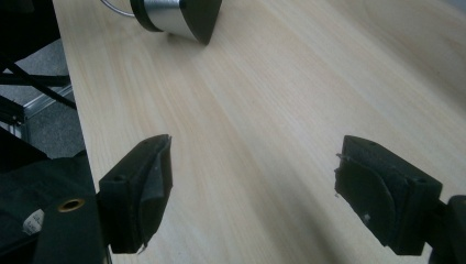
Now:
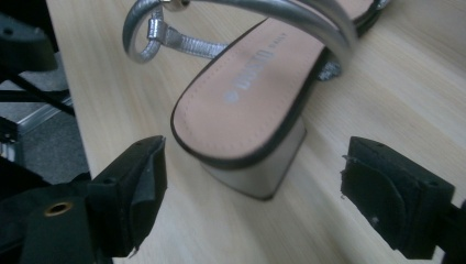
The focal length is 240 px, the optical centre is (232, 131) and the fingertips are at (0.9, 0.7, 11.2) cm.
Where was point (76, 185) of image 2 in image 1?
[77, 159]
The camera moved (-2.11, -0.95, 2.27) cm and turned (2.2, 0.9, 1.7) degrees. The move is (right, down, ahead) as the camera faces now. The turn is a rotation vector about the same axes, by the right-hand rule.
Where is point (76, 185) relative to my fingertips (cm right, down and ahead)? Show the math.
Match in image 1: (77, 159)
Lens distortion: small
Without the rotation = (77, 159) rotated by (-2.2, -0.9, -1.7) degrees = (72, 173)
Parallax in y = 173 - 185 = -12 px
Pixels from centre = 173 - 131 = 42 px
Depth = (focal length × move down - pixels from centre × move ahead) / parallax = (240 × (-0.95) - 42 × 2.27) / (-12) = (-228 - 95.34) / (-12) = -323.34 / (-12) = 26.9 cm
Right of the camera ≈ -17.7 cm
Down from the camera ≈ 6.1 cm
Offset = (right, down, depth) - fingertips = (-17.7, 6.1, 26.9) - (0.9, 0.7, 11.2) = (-18.6, 5.4, 15.7) cm
Is that point where the fingertips would close? no
